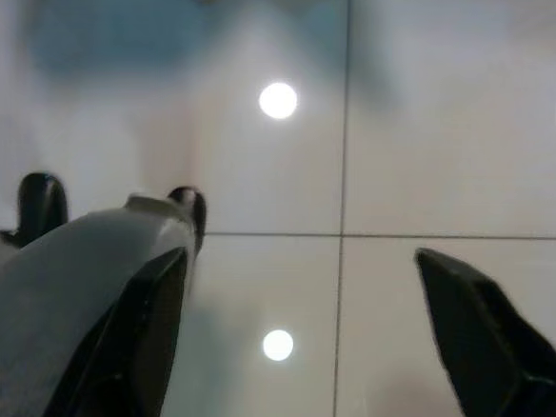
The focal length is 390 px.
Operator: between pixel (157, 279) and pixel (349, 274) which is further from camera
Robot: pixel (349, 274)
Operator: Given 32 centimetres, is pixel (339, 230) nearer the camera than that? (yes/no)
Robot: no
Operator: Please tell me the depth of pixel (334, 153) as seen from the camera.
Robot: about 59.2 centimetres
Operator: How far into the scene is pixel (328, 172), counting from the camera?
Robot: about 59.5 centimetres
Operator: Pixel (268, 115) and pixel (157, 279): distance?
Robot: about 51.6 centimetres
